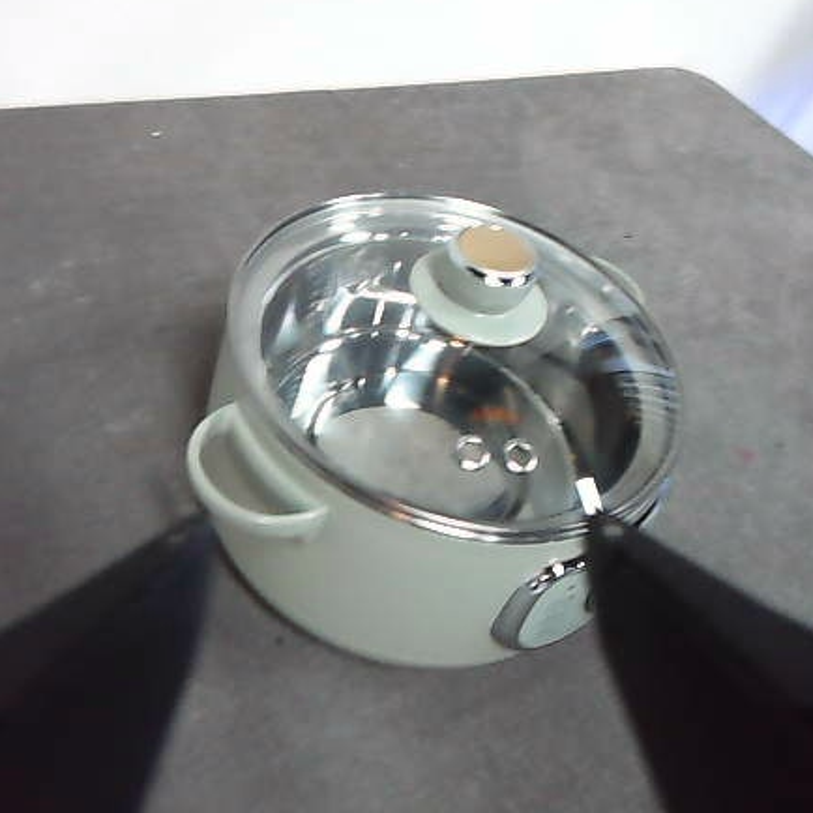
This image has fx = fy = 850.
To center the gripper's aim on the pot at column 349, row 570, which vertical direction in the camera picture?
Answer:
down
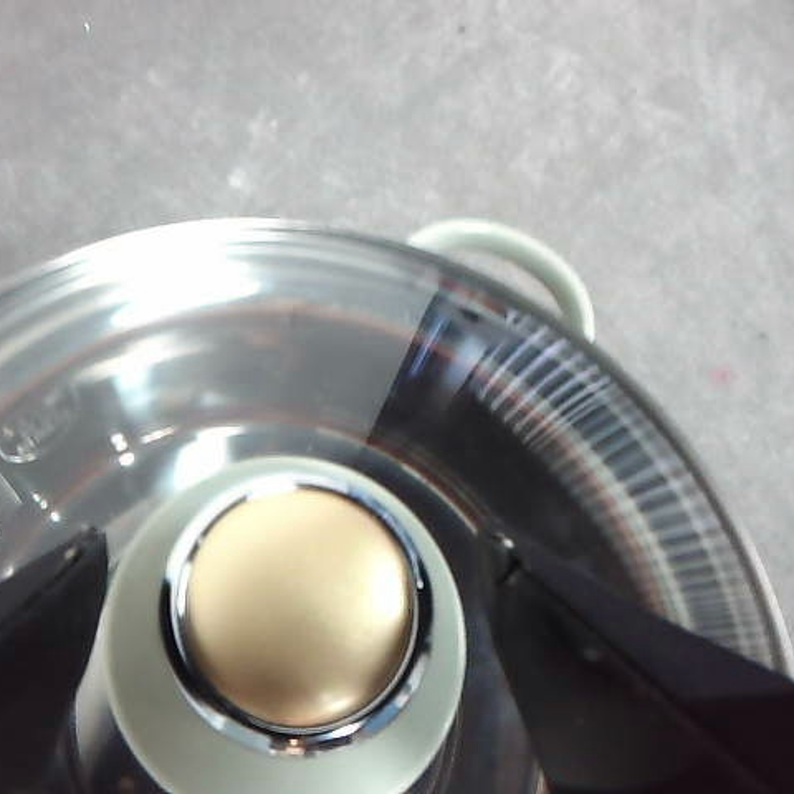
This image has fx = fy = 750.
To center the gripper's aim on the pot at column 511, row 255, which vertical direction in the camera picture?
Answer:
up
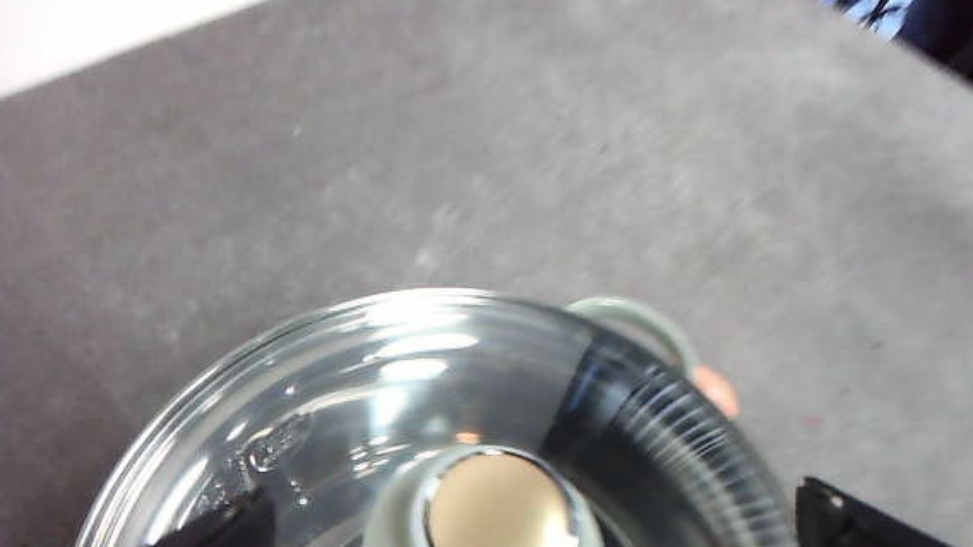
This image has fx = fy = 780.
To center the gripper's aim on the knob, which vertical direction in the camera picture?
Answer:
down
